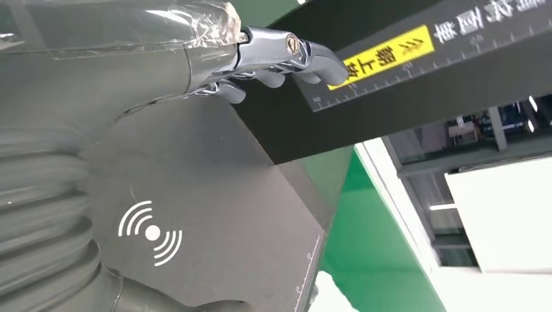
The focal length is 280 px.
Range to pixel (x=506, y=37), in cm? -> 18.2
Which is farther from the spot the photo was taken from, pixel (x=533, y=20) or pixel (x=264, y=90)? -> pixel (x=264, y=90)
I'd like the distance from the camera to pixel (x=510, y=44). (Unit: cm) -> 18.3
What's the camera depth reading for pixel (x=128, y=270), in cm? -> 19.9
